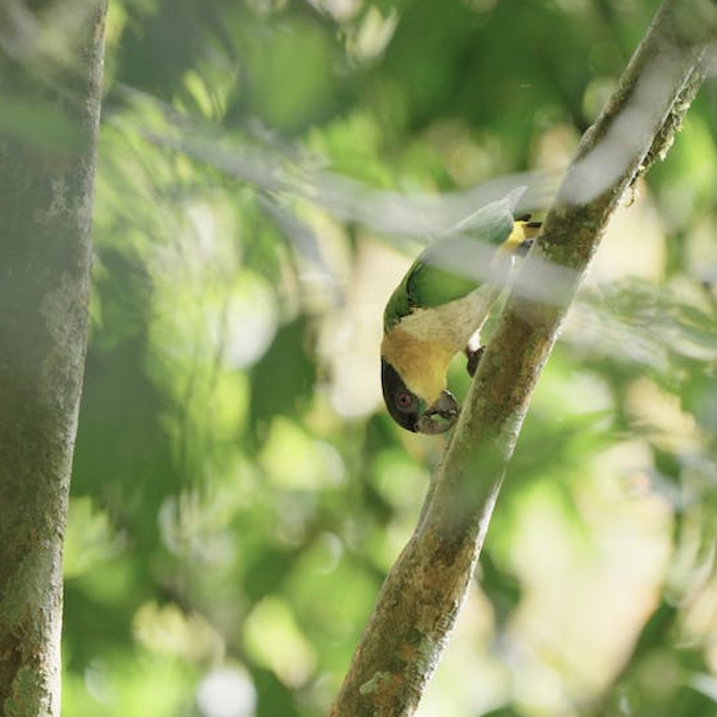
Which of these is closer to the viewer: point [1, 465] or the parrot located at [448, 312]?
point [1, 465]
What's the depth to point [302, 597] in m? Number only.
1.67
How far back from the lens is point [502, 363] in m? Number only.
0.92
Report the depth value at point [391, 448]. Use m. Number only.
1.67
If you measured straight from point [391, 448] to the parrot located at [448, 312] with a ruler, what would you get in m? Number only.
0.41
